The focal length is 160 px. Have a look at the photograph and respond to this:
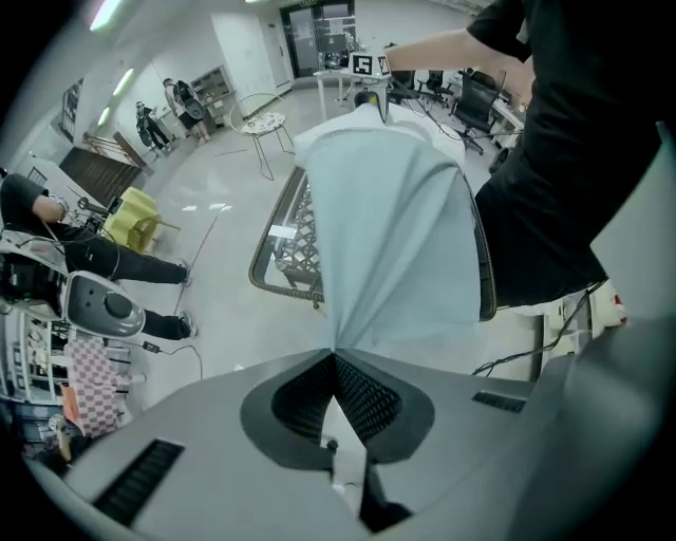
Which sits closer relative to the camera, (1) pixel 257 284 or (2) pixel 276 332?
(1) pixel 257 284

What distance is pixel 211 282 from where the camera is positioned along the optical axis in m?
1.106

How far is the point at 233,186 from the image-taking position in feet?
4.853

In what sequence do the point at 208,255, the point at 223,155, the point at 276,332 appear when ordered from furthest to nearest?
the point at 223,155 > the point at 208,255 > the point at 276,332

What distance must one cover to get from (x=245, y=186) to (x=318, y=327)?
1585 mm

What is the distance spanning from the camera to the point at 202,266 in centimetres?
116.3

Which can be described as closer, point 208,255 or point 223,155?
point 208,255

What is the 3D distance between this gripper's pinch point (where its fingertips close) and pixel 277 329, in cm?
99.2

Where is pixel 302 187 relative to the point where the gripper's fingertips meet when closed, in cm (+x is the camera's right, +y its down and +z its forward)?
(-10.8, -32.2, 36.3)

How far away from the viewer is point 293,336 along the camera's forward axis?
0.948 m

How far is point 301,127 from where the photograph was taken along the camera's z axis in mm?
1862

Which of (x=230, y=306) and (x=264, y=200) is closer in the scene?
(x=230, y=306)

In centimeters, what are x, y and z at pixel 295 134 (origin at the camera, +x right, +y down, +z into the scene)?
(-53.5, -189.0, 177.7)

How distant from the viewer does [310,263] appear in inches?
14.93

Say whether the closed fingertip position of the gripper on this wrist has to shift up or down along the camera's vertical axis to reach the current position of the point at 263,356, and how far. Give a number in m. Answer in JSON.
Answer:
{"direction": "down", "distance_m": 0.505}

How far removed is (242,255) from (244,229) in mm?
247

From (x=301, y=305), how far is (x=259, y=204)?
102.3cm

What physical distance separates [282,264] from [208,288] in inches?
45.17

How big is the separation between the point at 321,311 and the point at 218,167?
7.848 feet

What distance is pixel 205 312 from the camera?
3.373 ft

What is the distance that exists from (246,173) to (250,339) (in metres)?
1.748

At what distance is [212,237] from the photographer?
1.258 meters

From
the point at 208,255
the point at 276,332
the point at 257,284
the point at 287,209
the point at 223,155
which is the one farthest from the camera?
the point at 223,155

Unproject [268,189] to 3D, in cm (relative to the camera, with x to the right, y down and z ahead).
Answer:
(-63.3, -79.2, 139.2)

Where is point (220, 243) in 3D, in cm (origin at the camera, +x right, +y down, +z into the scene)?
(-100.3, -24.1, 122.4)

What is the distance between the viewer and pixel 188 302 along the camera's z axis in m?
1.062
